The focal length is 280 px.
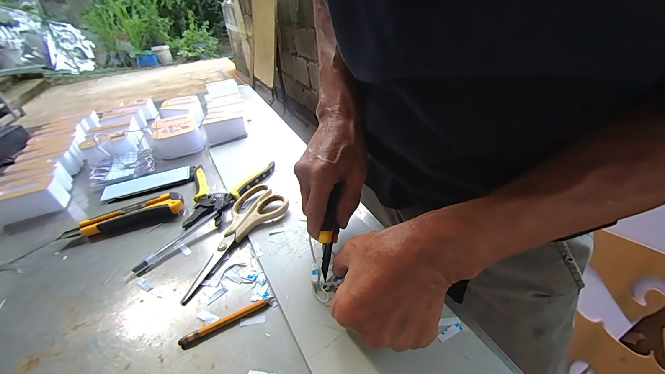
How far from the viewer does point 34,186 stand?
0.435 metres

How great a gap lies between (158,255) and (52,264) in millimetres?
140

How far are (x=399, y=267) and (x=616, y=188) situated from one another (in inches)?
6.13

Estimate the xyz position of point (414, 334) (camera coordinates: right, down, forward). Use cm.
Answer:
(6.1, 11.0, 20.9)

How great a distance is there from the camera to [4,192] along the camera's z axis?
41.8cm

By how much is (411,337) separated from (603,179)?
0.173 m

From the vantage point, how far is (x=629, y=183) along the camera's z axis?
188 mm

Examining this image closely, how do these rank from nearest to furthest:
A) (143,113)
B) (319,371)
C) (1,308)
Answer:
(319,371) → (1,308) → (143,113)

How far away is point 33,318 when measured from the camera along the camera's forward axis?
294 millimetres

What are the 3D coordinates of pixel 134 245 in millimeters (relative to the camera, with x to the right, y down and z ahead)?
(-264, 78, 373)

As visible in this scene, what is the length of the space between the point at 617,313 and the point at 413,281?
2.762 feet

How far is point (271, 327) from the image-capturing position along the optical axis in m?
0.270

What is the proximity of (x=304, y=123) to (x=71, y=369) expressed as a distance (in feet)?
7.828

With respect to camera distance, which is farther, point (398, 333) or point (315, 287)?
point (315, 287)

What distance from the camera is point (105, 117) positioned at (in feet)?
2.180

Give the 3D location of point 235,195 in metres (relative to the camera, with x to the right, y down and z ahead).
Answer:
(-0.147, 0.012, 0.426)

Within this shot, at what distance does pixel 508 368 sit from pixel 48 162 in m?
0.720

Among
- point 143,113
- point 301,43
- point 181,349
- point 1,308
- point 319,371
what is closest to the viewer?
point 319,371

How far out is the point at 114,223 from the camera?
0.393 meters

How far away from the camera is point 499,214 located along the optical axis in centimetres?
19.4

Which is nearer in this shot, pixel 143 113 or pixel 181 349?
pixel 181 349

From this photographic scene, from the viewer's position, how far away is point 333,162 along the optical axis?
0.287 metres
